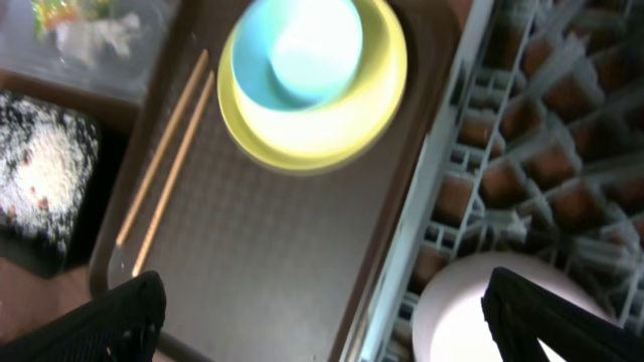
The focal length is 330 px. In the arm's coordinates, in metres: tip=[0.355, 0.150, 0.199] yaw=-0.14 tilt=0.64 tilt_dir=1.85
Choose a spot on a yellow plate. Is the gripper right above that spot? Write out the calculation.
Yellow plate: pixel (374, 94)
Where the gripper would land: (385, 252)
Offset right in the image ~ -0.006 m
Offset up in the image ~ 0.144 m
Image right, in the arm's axes = (cos(yaw), sin(yaw)) = (cos(-0.14), sin(-0.14)) = (0.990, -0.140)
Image up, in the arm's axes = (-sin(yaw), cos(yaw)) = (0.140, 0.990)
Move = offset right * image right + offset up * image up = -0.006 * (0.990, -0.140) + 0.144 * (0.140, 0.990) = (0.014, 0.143) m
Goal = tip + move = (0.355, 0.150) + (0.014, 0.143) = (0.369, 0.293) m
Distance to move = sqrt(0.014**2 + 0.143**2) = 0.144 m
Lined up (within 0.02 m)? 0.144 >= 0.02, so no
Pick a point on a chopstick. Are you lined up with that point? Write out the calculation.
Chopstick: pixel (202, 63)
Where the gripper would land: (385, 252)
Offset right in the image ~ -0.194 m
Offset up in the image ~ 0.200 m
Image right, in the arm's axes = (cos(yaw), sin(yaw)) = (cos(-0.14), sin(-0.14)) = (0.990, -0.140)
Image up, in the arm's axes = (-sin(yaw), cos(yaw)) = (0.140, 0.990)
Move = offset right * image right + offset up * image up = -0.194 * (0.990, -0.140) + 0.200 * (0.140, 0.990) = (-0.164, 0.225) m
Goal = tip + move = (0.355, 0.150) + (-0.164, 0.225) = (0.191, 0.375) m
Distance to move = sqrt((-0.164)**2 + 0.225**2) = 0.278 m
Lined up (within 0.02 m)? 0.278 >= 0.02, so no
